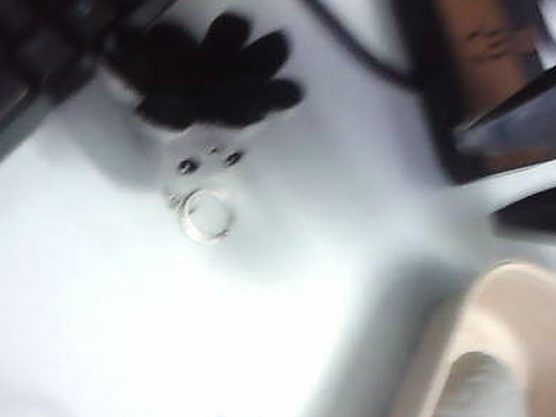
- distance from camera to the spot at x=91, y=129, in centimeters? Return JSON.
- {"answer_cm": 28.8}
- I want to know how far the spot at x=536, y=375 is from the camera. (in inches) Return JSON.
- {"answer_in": 14.6}
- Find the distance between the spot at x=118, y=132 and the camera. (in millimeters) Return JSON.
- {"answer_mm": 293}
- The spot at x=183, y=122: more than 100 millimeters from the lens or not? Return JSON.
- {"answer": true}
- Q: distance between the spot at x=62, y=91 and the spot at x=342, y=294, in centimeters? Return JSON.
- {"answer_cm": 16.4}
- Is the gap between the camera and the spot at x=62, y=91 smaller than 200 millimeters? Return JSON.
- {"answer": false}
